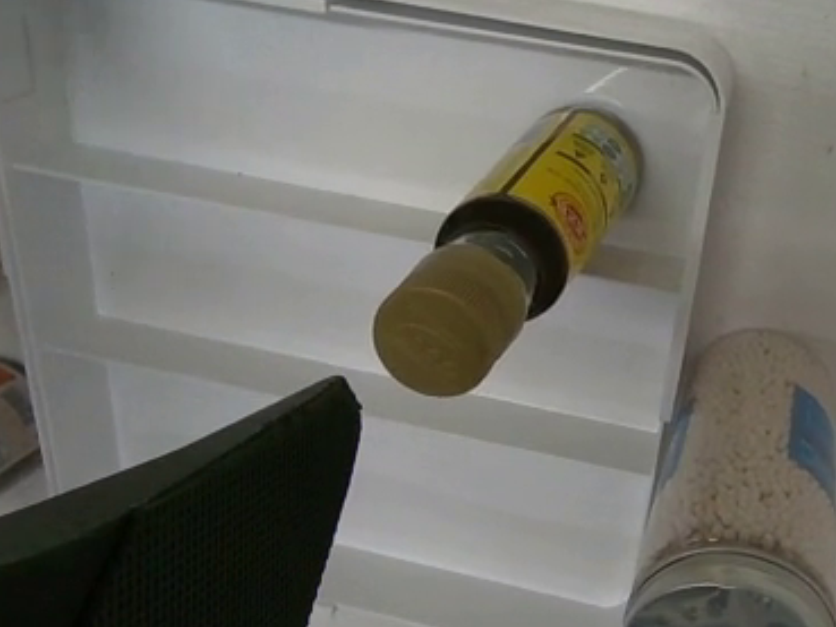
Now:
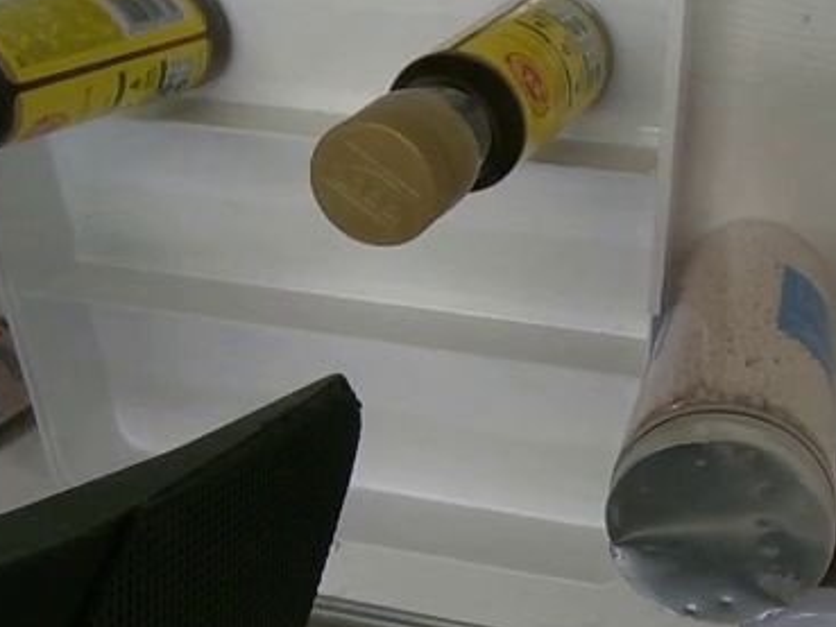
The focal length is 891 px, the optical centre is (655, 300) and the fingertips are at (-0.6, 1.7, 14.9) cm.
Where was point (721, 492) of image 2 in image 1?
out of view
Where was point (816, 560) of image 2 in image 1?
out of view
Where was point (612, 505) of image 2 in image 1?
out of view
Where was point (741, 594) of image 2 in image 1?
out of view
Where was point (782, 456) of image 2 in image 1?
[790, 601]
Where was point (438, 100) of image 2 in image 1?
[493, 258]
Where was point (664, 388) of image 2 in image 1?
[681, 517]
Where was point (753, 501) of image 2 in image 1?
out of view
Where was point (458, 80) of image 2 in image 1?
[508, 226]
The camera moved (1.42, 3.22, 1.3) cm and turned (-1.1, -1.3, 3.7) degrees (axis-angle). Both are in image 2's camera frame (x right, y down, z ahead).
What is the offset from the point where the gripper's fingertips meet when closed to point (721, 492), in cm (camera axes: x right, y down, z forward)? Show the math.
In image 1: out of view, so can't triangulate
Estimated depth ≈ 21.2 cm
Right of the camera = (x − centre x) × depth ÷ focal length = (721 − 655) × 21.2 ÷ 891 = 1.6 cm
Down from the camera = (y − centre y) × depth ÷ focal length = (492 − 300) × 21.2 ÷ 891 = 4.6 cm
From the fingertips = (right, down, depth) − fingertips = (1.6, 4.6, 21.2) − (-0.6, 1.7, 14.9) = (2.2, 2.9, 6.3) cm
Between the fingers? no
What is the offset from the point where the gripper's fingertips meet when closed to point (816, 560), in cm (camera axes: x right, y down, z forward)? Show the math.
In image 1: out of view, so can't triangulate
Estimated depth ≈ 21.7 cm
Right of the camera = (x − centre x) × depth ÷ focal length = (816 − 655) × 21.7 ÷ 891 = 3.9 cm
Down from the camera = (y − centre y) × depth ÷ focal length = (560 − 300) × 21.7 ÷ 891 = 6.3 cm
From the fingertips = (right, down, depth) − fingertips = (3.9, 6.3, 21.7) − (-0.6, 1.7, 14.9) = (4.5, 4.6, 6.8) cm
Between the fingers? no
